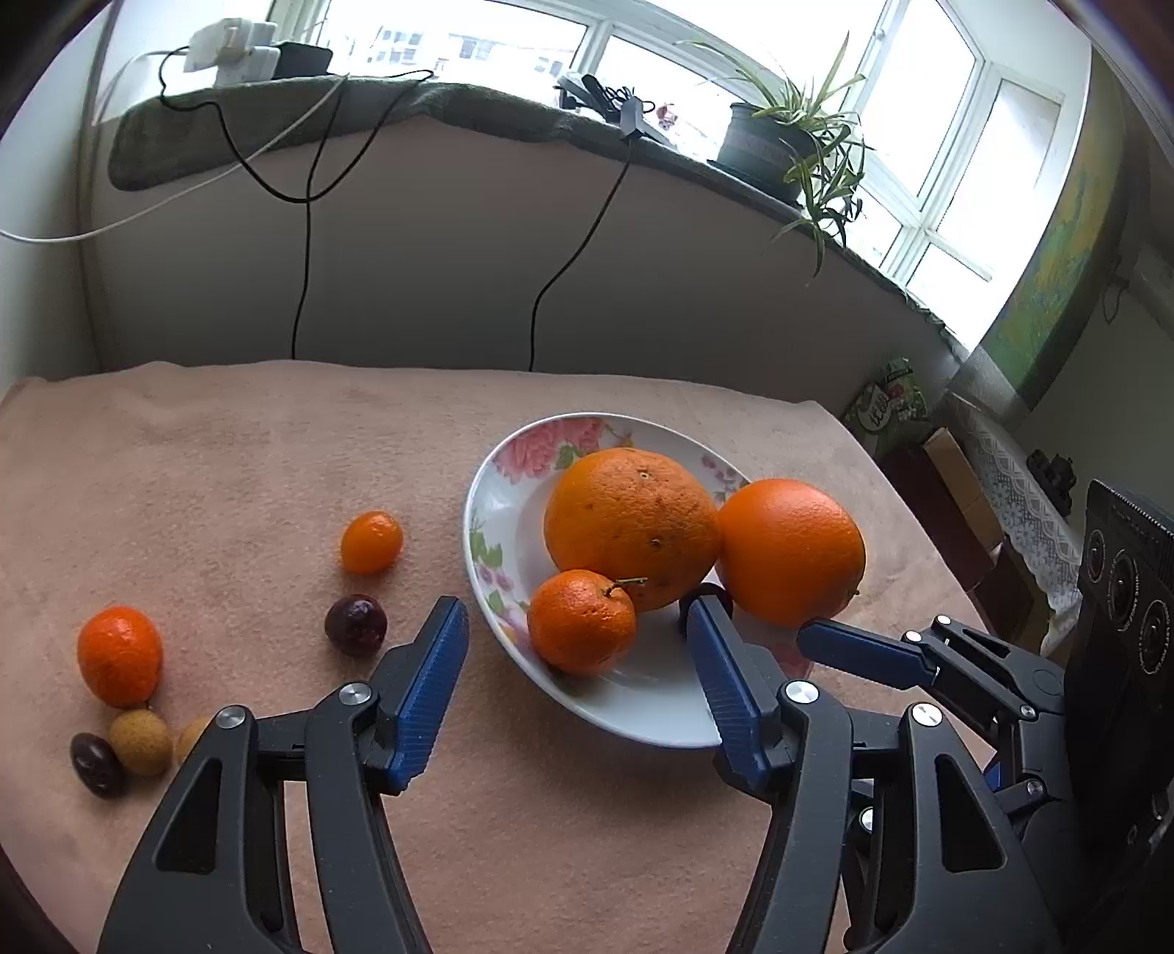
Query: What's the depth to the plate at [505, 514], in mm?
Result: I'd say 190 mm.
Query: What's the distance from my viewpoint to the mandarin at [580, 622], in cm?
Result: 13.6 cm, roughly.
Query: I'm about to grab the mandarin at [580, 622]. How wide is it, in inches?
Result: Just about 1.4 in.
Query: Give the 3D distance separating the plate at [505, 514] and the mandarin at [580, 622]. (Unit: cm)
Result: Just about 7.0 cm.
